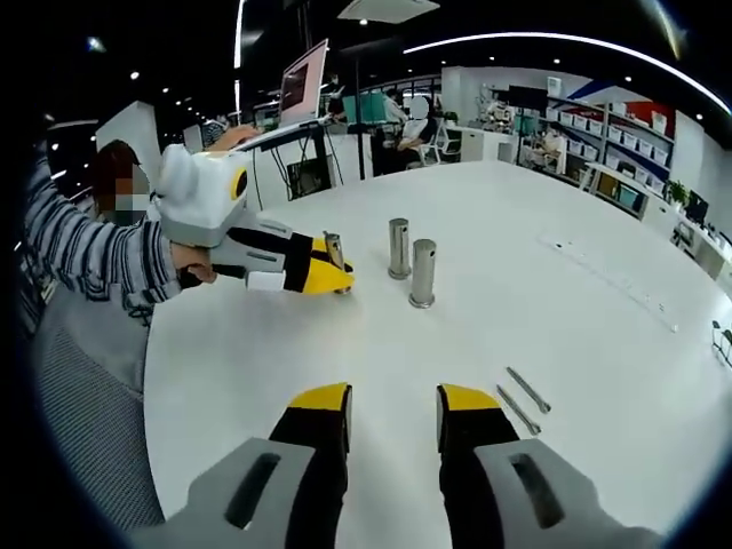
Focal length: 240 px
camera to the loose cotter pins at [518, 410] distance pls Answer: The loose cotter pins at [518, 410] sits about 13.8 centimeters away.
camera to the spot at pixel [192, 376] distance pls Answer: The spot at pixel [192, 376] sits about 16.6 centimeters away.
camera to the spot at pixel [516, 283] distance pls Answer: The spot at pixel [516, 283] sits about 25.0 centimeters away.
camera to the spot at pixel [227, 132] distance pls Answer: The spot at pixel [227, 132] sits about 39.4 centimeters away.
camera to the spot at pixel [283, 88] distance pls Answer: The spot at pixel [283, 88] sits about 58.5 centimeters away.
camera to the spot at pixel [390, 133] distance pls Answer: The spot at pixel [390, 133] sits about 218.8 centimeters away.
